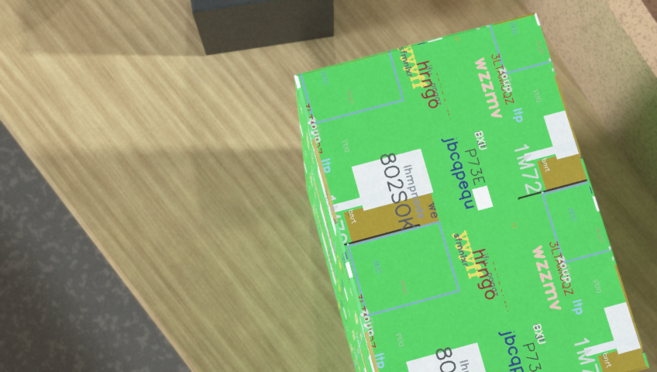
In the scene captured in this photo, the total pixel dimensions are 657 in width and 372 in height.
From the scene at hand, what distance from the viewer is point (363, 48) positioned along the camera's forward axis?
50.7 centimetres

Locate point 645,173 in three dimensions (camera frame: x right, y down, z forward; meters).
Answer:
(0.123, -0.005, 0.486)

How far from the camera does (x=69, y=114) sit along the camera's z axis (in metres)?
0.50

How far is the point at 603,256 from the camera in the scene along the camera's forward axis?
0.33 meters

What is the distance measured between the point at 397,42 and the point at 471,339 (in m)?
0.21

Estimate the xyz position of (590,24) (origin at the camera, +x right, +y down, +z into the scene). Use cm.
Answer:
(9.5, -5.9, 45.6)

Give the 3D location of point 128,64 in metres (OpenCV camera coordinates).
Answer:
(-0.081, -0.049, 0.506)

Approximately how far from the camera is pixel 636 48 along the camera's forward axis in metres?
0.43

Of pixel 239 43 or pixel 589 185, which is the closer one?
pixel 589 185

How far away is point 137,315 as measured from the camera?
1411 mm

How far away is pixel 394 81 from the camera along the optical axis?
0.34m

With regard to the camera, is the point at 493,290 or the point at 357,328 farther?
the point at 357,328

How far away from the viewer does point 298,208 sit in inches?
19.43

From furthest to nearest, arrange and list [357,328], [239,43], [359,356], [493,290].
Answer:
[239,43], [359,356], [357,328], [493,290]

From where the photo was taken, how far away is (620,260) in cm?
48.9

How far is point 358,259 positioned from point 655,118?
0.17 meters

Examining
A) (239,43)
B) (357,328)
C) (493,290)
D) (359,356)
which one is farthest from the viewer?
(239,43)

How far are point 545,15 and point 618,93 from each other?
0.05 meters

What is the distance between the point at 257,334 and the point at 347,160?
16.4cm

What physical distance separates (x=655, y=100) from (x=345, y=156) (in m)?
0.15

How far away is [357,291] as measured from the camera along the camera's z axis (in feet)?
1.08

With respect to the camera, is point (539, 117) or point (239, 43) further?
point (239, 43)

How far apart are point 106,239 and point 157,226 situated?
0.02 meters
